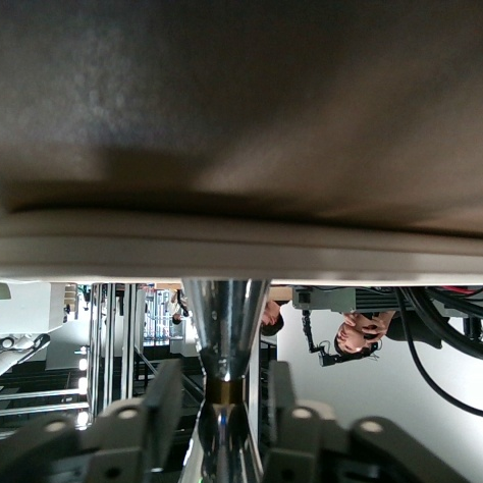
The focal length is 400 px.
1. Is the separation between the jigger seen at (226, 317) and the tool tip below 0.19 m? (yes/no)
yes
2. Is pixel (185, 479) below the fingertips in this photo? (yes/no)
yes
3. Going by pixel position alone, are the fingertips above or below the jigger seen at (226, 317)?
below
